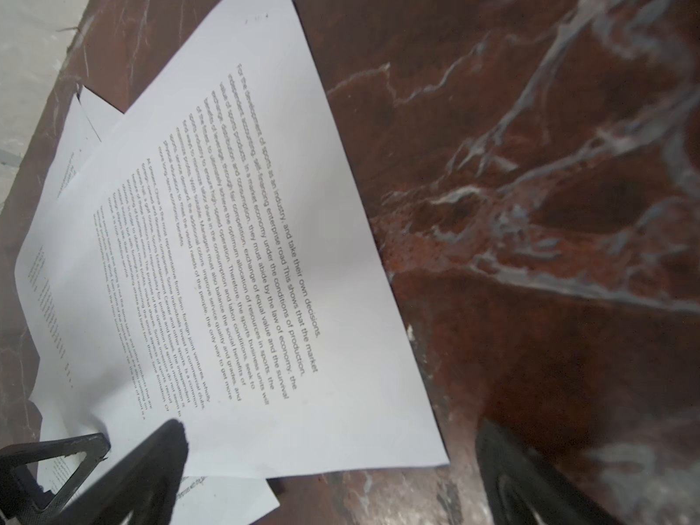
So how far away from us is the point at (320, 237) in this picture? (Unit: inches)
4.9 in
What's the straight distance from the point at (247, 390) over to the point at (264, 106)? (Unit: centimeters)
13.0 cm
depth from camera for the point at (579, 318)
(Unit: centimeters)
9.0 cm
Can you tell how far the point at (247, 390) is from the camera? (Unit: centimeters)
14.8 cm
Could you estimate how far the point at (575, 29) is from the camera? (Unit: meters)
0.087 m
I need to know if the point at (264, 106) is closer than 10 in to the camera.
yes
